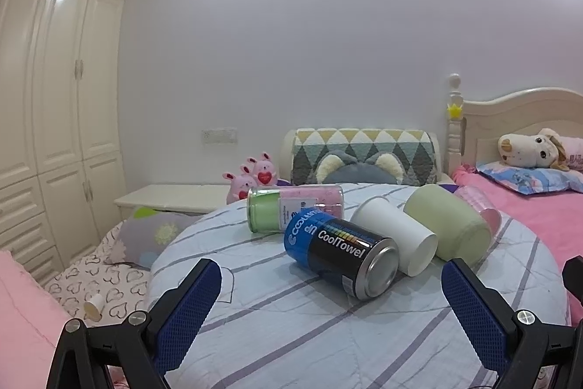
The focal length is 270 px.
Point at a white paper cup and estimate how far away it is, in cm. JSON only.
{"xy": [416, 243], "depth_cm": 24.9}
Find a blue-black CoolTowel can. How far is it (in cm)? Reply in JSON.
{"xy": [358, 261], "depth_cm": 21.6}
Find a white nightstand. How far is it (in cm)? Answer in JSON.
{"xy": [194, 199], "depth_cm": 127.4}
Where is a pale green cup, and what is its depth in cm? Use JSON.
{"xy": [465, 237], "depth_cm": 24.9}
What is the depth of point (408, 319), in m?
0.203
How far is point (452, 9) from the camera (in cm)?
109.8
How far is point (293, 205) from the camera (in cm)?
35.4
